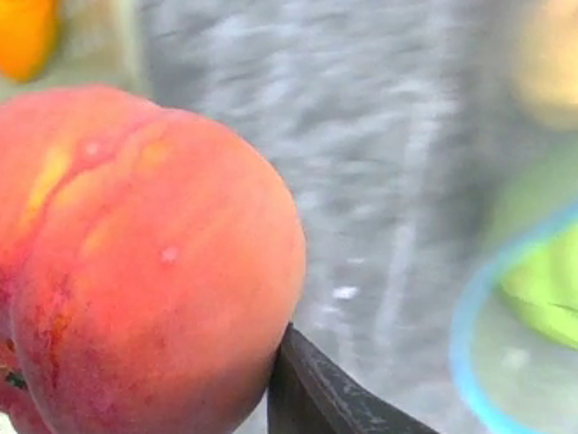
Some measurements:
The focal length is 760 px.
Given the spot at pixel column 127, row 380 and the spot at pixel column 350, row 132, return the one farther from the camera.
spot at pixel column 350, row 132
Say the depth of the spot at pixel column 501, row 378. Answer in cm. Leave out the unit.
40.8
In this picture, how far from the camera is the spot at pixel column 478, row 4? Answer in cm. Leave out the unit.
37.7
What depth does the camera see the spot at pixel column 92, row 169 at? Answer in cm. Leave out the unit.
11.7
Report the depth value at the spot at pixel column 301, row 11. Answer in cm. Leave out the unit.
33.8
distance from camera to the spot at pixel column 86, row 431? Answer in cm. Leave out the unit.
11.3
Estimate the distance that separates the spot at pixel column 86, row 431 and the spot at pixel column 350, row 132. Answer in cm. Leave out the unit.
25.9
